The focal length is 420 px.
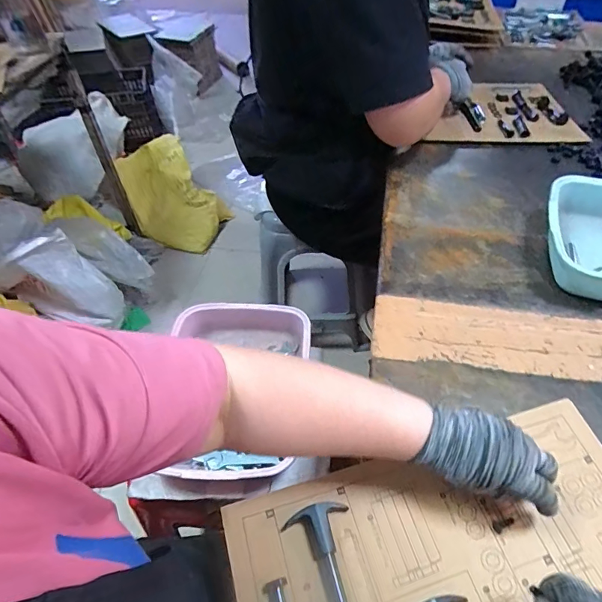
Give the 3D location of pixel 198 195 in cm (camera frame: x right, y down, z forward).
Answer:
(-45.2, -46.3, 204.7)

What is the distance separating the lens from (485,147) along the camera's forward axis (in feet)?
2.88

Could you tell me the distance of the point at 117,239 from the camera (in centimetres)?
162.8

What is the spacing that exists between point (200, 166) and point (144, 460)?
2.38 metres

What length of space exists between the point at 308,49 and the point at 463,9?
2.763ft

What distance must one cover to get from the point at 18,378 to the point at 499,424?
33.0 centimetres

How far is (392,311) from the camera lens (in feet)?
1.81

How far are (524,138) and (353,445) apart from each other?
2.692 feet

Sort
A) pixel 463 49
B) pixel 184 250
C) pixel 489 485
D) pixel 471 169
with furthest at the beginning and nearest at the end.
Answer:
pixel 184 250, pixel 463 49, pixel 471 169, pixel 489 485

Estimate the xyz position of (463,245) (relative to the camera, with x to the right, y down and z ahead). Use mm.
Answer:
(258, -83, 650)

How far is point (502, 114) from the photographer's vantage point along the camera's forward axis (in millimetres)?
980

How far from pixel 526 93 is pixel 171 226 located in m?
1.48

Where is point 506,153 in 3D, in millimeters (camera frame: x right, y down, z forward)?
(426, -296, 863)

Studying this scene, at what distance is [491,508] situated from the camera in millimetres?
354

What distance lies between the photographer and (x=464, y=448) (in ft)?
1.05

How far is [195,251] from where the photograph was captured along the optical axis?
1940 mm

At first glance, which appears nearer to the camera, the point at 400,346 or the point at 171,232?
the point at 400,346

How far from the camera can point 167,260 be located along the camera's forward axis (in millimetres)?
1923

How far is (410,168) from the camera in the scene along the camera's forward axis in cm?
81.6

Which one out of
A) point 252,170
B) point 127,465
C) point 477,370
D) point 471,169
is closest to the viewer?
point 127,465

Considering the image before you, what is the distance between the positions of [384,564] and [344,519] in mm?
51

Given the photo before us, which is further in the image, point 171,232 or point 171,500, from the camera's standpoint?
point 171,232

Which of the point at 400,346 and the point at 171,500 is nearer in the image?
the point at 400,346
